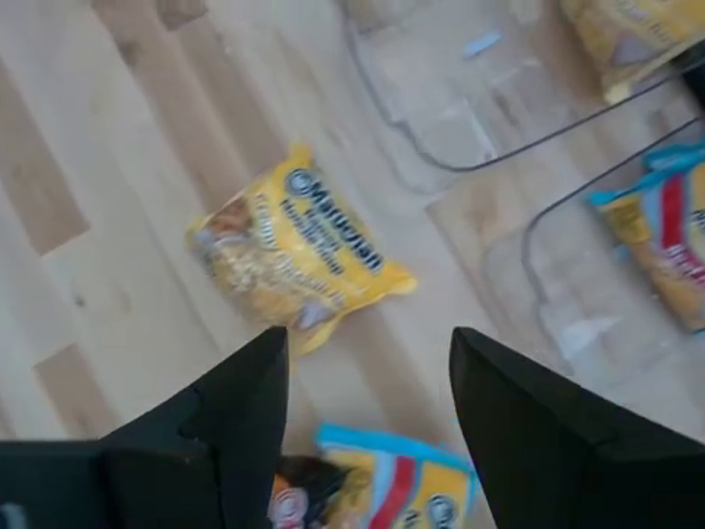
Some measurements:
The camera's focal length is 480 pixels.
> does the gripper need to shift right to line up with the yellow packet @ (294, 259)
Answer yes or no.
No
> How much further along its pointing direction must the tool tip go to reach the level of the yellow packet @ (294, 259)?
23.2 cm
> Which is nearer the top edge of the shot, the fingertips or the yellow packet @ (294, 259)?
The yellow packet @ (294, 259)
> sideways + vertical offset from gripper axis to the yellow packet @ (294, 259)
3.5 cm left, then 6.0 cm down
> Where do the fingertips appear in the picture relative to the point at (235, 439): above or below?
Above
